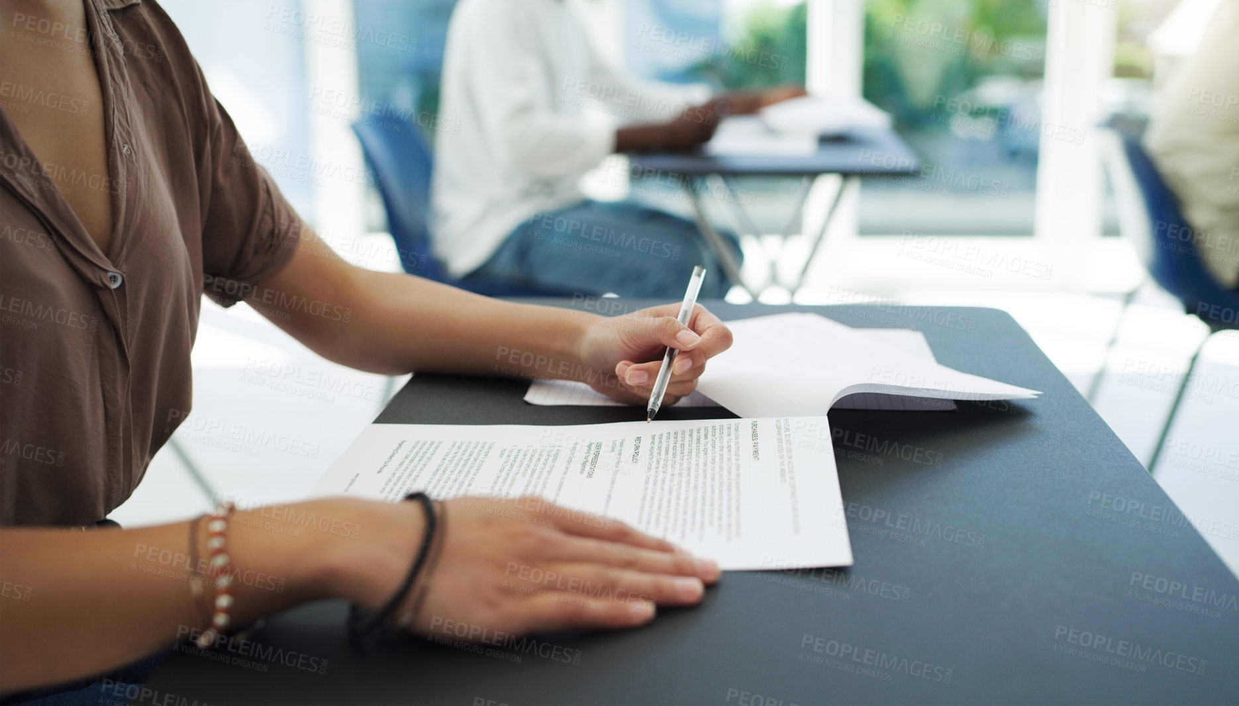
The white paper at x=634, y=480, length end to end? Roughly is fine.
269 mm
I'm curious how long the black bracelet at x=409, y=579 is. Roughly is fine.
71 mm
Roughly how long would you say the beaded bracelet at x=218, y=572 is? Roughly is fine.
65 mm
